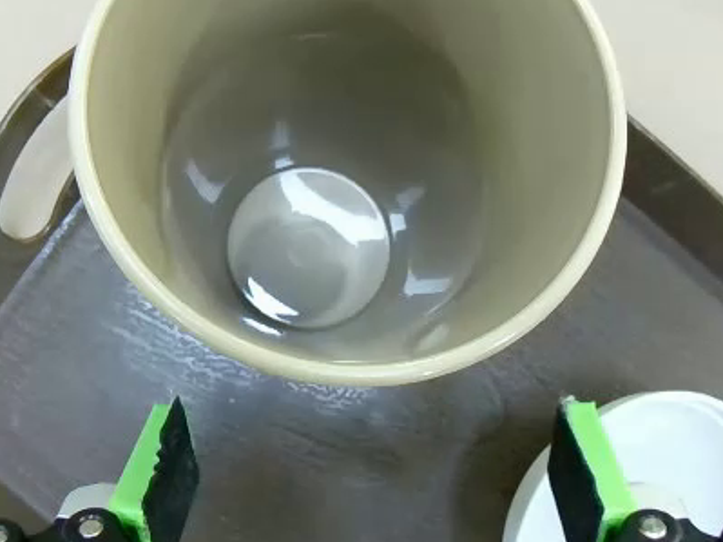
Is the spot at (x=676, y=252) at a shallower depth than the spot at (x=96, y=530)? No
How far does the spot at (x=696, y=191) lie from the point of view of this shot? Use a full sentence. The scene depth at the spot at (x=696, y=191) is 24.6 centimeters.
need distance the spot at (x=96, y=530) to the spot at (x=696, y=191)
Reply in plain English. Straight-line distance, the spot at (x=96, y=530) to the spot at (x=696, y=191): 24.7 centimeters.
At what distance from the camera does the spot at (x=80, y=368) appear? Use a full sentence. Relative to the camera, the spot at (x=80, y=368) sits at a depth of 24.6 centimeters.
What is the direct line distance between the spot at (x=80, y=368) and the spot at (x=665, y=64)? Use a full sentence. From the spot at (x=80, y=368) to the spot at (x=665, y=64) it is 28.0 centimeters.
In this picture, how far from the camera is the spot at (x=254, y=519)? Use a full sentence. The spot at (x=254, y=519) lies at roughly 23.8 centimeters from the camera.
